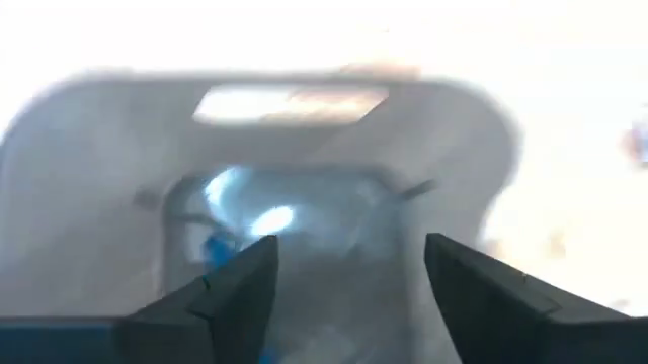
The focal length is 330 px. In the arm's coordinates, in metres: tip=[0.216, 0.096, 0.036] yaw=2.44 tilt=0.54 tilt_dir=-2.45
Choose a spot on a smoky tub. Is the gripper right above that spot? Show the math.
Smoky tub: pixel (334, 222)
Spot straight below the gripper: (334, 243)
Gap right in the picture ≈ -0.001 m
Gap up in the picture ≈ 0.010 m
Picture right, in the arm's axes = (cos(yaw), sin(yaw)) = (cos(2.44), sin(2.44)) = (-0.764, 0.645)
Picture up, in the arm's axes = (-sin(yaw), cos(yaw)) = (-0.645, -0.764)
Move = gap right × picture right + gap up × picture up = -0.001 × (-0.764, 0.645) + 0.010 × (-0.645, -0.764) = (-0.006, -0.008) m
New position = tip + move = (0.216, 0.096) + (-0.006, -0.008) = (0.210, 0.088) m
Length of the move = √((-0.006)² + (-0.008)²) = 0.010 m
Lined up (within 0.02 m)? 0.010 < 0.02, so yes
